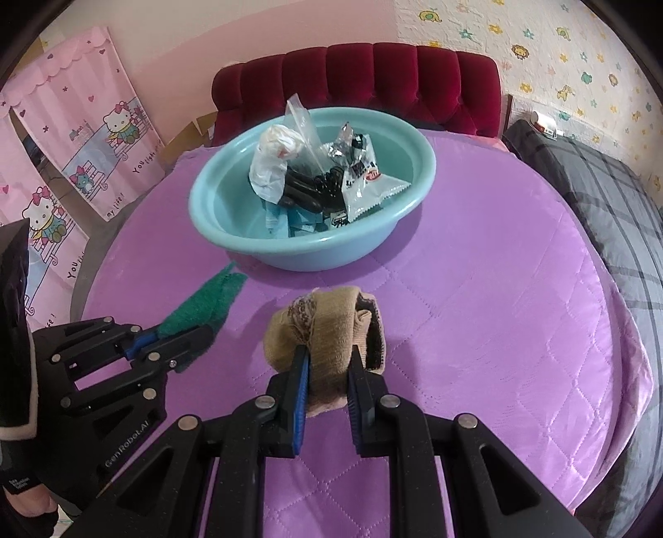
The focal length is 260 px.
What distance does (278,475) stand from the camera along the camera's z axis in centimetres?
18.1

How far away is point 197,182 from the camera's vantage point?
252mm

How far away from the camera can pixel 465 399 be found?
0.600 feet

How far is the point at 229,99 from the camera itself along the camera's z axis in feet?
2.727

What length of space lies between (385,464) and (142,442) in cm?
18.1

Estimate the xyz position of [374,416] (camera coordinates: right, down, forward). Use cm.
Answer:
(1.5, 4.2, 7.4)

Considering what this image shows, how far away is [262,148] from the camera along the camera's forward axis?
0.224 meters

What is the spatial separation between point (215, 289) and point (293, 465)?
166 millimetres

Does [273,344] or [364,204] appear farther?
[364,204]

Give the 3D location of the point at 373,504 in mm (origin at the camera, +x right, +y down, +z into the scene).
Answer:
(38, 184, 155)

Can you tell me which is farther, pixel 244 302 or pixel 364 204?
pixel 244 302

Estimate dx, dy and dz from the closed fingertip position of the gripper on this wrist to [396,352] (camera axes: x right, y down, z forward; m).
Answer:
(0.061, 0.023, 0.090)

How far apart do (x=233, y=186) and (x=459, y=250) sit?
293 millimetres

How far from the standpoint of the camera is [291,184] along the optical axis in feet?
0.897

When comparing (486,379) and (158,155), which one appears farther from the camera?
(158,155)

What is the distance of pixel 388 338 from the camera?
0.227 meters

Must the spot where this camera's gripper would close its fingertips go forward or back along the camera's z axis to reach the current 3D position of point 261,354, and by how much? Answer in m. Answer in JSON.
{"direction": "forward", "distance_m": 0.112}

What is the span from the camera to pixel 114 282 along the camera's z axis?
1.058ft

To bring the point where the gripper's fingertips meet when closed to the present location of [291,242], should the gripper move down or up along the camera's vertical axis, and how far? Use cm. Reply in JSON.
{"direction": "up", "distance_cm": 6.8}

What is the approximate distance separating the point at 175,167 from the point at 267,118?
2.065 ft

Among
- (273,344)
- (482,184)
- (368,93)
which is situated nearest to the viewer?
(273,344)

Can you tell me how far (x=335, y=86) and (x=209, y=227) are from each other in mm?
933

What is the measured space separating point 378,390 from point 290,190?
0.237 meters

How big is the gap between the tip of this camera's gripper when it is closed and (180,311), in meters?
0.096

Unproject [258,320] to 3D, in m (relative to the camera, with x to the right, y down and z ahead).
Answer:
(-0.073, 0.035, 0.260)

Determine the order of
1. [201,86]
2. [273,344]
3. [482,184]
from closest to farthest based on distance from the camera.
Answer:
[273,344] → [482,184] → [201,86]

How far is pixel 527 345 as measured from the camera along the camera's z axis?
18.9 cm
